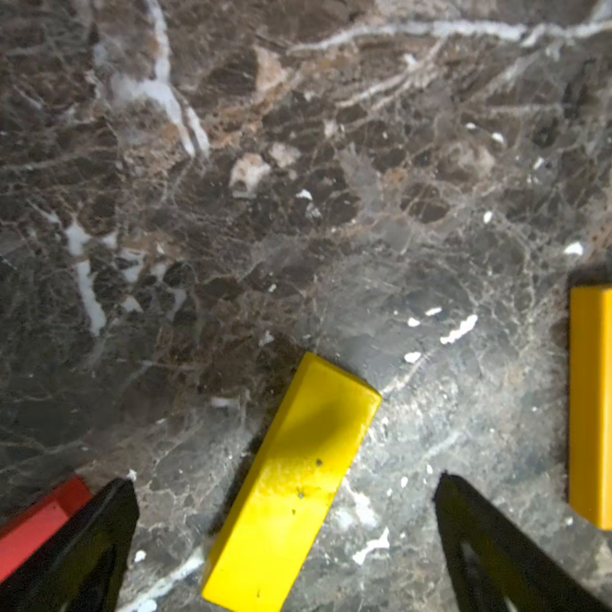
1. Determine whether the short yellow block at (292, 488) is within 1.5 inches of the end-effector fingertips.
Yes
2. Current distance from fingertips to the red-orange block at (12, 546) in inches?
3.7
